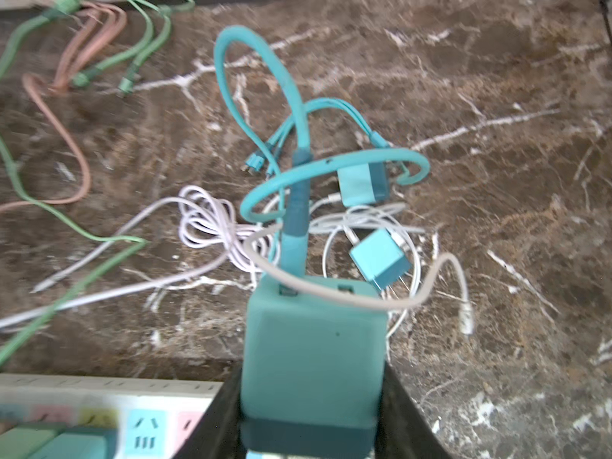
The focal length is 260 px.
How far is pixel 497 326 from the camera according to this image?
9.87 inches

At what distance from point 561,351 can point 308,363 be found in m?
0.313

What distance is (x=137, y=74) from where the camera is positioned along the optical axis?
0.996ft

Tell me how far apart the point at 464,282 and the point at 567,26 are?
0.312m

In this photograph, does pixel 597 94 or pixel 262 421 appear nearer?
pixel 262 421

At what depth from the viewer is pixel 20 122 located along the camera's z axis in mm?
298

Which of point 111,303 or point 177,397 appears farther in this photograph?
point 111,303

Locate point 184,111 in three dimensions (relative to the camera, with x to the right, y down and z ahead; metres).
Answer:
(-0.138, -0.126, 0.294)

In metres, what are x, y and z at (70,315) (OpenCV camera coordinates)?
(-0.240, 0.082, 0.265)

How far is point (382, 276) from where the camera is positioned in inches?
9.33

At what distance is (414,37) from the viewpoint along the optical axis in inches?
11.80

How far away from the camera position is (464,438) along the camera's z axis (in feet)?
0.779

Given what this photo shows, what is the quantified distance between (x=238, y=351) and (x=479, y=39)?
42.1 cm

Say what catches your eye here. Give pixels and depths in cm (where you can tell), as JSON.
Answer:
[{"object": "teal cable", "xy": [301, 125]}, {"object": "loose teal plug", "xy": [378, 258], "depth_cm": 23.9}]

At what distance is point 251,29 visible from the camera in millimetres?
307

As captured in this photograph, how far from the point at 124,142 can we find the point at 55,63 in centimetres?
13.4

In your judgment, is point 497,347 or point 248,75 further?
point 248,75

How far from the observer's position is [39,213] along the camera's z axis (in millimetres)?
281
